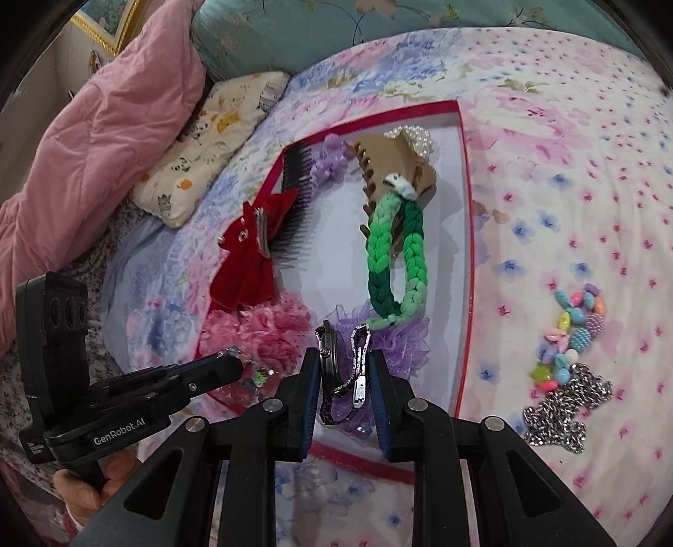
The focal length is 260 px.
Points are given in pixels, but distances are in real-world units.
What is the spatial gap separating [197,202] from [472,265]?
49.2 cm

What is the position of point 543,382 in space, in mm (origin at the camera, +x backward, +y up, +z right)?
(-103, -52, 111)

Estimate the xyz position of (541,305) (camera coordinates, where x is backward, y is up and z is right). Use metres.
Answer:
(-0.118, -0.010, 0.117)

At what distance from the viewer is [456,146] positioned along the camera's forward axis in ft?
0.610

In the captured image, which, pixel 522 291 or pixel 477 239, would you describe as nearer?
pixel 522 291

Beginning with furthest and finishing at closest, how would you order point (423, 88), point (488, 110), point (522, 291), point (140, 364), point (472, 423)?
point (140, 364) → point (423, 88) → point (488, 110) → point (522, 291) → point (472, 423)

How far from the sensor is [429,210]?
0.577ft

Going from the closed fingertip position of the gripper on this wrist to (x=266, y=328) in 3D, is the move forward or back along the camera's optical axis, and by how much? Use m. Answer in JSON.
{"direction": "forward", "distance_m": 0.038}

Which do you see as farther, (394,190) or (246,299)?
(246,299)

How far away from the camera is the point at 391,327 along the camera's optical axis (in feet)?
0.425

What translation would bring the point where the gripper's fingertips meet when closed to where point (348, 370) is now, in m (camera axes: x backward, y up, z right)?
(0.005, -0.004, 0.002)

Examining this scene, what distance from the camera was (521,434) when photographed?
0.098 m

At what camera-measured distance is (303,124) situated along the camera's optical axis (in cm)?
35.6

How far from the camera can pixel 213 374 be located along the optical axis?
0.146 m

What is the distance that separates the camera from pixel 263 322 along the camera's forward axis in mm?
168

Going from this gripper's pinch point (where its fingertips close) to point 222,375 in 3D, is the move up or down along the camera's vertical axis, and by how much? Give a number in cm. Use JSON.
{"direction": "down", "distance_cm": 2.1}

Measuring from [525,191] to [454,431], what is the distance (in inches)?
6.62

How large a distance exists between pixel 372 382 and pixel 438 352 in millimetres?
52

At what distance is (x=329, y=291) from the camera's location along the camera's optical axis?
0.193m

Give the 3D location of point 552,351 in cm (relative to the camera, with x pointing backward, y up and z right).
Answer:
(-10.6, -3.5, 11.8)

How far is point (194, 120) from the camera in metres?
0.499

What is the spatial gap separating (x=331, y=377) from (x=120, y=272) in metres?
0.618

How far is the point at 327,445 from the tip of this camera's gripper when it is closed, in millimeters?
63

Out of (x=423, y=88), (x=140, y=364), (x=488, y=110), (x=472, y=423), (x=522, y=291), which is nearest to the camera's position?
(x=472, y=423)

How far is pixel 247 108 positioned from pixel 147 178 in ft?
0.895

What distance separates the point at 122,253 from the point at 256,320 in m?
0.557
